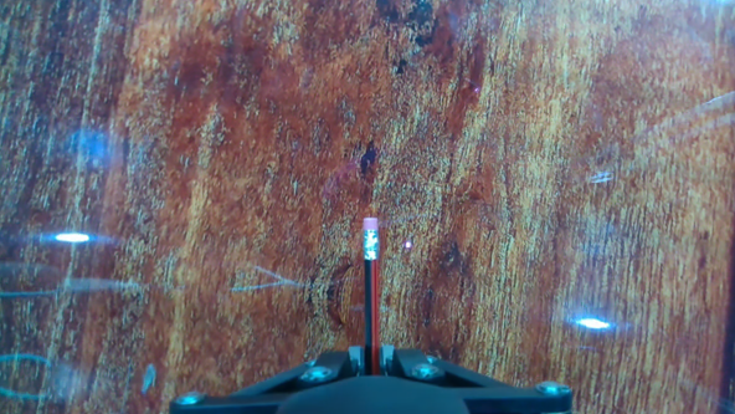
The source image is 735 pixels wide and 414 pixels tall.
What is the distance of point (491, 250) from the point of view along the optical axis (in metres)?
0.311

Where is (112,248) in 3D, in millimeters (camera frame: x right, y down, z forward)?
(-139, 22, 311)

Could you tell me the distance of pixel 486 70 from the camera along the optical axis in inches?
12.40

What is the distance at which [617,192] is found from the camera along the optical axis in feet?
1.020

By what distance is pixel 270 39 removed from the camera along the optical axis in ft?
1.039

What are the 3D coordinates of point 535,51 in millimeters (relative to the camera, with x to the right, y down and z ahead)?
(95, -88, 315)

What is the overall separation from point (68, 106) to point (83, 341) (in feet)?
0.424

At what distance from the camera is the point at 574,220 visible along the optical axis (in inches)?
12.25

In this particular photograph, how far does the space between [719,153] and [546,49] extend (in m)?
0.113

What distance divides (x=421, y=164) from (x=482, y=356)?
111 millimetres

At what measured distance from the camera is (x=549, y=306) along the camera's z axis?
0.309 metres

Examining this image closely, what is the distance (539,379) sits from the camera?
1.009ft

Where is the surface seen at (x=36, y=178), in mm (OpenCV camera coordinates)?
(-182, -16, 314)

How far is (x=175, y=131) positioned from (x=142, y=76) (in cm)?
3.6

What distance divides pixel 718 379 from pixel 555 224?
123 mm

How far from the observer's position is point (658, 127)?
312mm

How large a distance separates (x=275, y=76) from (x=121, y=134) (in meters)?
0.091

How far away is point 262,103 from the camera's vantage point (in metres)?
0.315
